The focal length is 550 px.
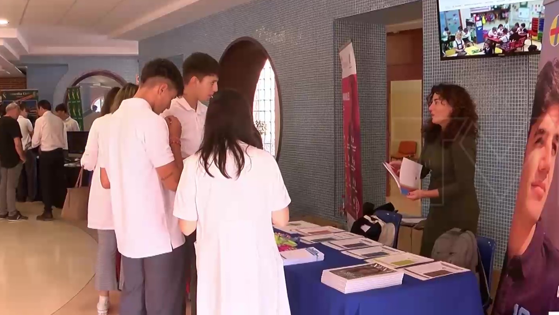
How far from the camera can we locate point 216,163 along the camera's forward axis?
216 centimetres

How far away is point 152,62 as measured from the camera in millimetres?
2826

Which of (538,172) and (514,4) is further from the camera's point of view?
(514,4)

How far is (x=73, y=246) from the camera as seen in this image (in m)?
6.25

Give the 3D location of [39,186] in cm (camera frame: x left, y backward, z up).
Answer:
(406, -945, -49)

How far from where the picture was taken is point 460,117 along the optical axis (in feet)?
11.6

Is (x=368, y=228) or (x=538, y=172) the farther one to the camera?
(x=368, y=228)

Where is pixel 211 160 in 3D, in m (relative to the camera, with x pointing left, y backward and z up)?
(0.27, -2.18, -0.01)

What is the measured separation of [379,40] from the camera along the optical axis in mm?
5243

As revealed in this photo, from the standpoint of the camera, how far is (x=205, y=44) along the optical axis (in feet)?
25.1

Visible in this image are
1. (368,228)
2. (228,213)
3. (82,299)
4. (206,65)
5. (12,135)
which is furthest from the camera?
(12,135)

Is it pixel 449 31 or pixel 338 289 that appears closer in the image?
pixel 338 289

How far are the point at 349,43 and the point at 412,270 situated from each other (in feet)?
7.63

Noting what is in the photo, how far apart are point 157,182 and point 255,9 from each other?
13.7 feet

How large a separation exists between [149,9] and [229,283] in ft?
20.3

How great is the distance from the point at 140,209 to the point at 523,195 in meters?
1.76

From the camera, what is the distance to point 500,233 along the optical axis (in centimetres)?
356

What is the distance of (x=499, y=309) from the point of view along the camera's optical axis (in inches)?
100

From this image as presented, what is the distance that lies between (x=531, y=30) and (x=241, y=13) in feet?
13.5

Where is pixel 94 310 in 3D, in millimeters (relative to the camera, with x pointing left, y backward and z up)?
(1417, -4272, -1170)

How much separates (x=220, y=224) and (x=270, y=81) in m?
5.43

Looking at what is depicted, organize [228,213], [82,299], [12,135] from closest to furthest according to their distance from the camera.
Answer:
[228,213] < [82,299] < [12,135]

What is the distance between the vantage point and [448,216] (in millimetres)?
3286
